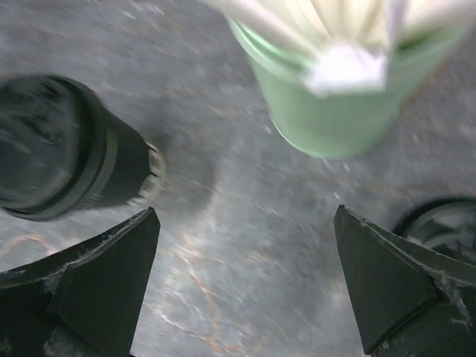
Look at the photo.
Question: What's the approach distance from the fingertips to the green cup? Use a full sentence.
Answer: In the pointing direction, the distance still to close between the jaws and the green cup is 2.2 inches.

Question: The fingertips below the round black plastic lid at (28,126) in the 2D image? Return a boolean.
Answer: True.

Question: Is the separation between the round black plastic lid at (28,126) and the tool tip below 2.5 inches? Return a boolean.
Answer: false

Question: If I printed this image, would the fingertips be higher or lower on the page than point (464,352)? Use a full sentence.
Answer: The fingertips are higher in the image.

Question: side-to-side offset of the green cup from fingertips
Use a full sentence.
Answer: To be in line with the green cup, the fingertips should slide 2.0 inches right.

